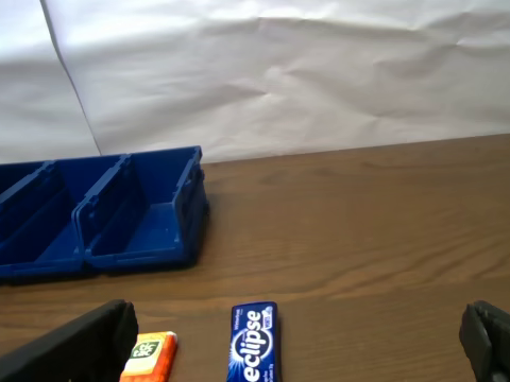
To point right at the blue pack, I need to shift 4 cm to the left and 15 cm down.
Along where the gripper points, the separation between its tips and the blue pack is 9 cm.
